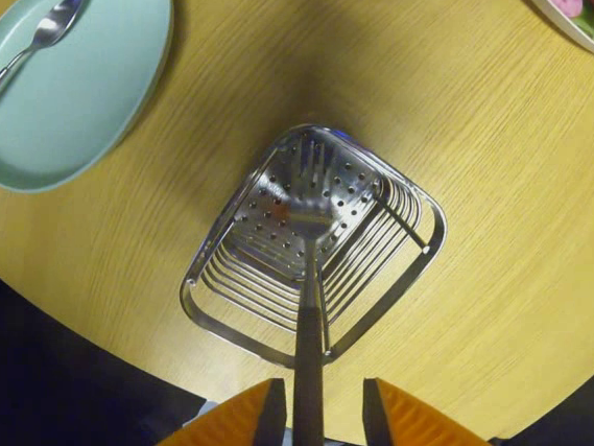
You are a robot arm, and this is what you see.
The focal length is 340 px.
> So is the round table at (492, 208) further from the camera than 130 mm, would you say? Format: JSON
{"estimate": true}
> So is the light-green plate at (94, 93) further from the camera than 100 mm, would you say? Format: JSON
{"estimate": true}
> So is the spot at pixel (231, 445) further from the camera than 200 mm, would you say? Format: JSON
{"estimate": false}
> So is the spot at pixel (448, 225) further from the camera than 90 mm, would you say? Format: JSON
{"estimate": true}
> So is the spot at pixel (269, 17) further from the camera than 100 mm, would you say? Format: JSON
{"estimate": true}
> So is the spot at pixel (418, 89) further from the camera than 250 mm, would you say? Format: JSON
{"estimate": false}
